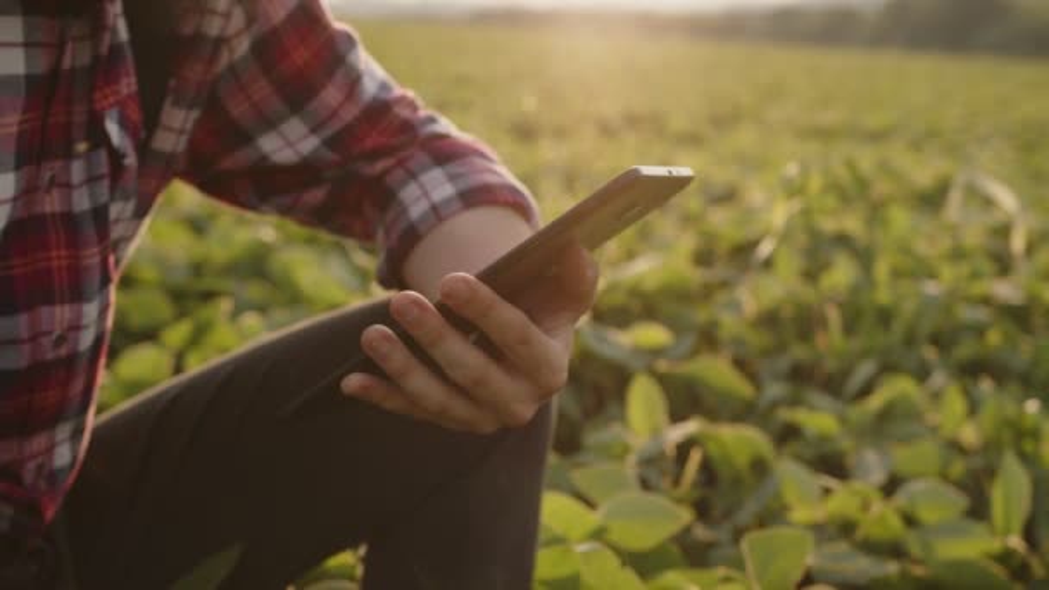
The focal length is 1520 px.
**Question:** From where this photo was taken, how far away is the green leaf seen at (642, 520)? Measure in millimeters.
**Answer:** 977 millimeters.

**Question:** What's the depth of the shirt cuff in this frame? Measure in millimeters.
**Answer:** 881 millimeters.

**Question:** Let me check the distance from the shirt cuff seen at (442, 204) to the green leaf seen at (642, 520). Measure in millimeters.
**Answer:** 251 millimeters.

